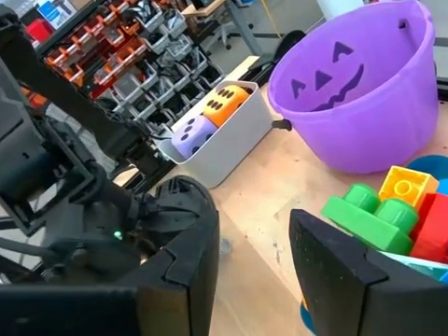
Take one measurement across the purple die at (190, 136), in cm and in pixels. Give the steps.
Physical size ≈ 7.8 cm
Endpoints: (177, 150), (208, 119)
Size in pixels = √((208 − 177)² + (150 − 119)²) = 44 px
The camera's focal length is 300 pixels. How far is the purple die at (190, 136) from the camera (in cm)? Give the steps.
Distance from the camera = focal length × physical size ÷ size in pixels = 300 × 7.8 ÷ 44 = 53.2 cm
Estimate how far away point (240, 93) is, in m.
0.53
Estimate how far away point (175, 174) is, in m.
0.65
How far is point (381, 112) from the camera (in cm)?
28.1
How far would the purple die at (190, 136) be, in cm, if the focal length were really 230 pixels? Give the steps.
Distance from the camera = focal length × physical size ÷ size in pixels = 230 × 7.8 ÷ 44 = 40.8 cm
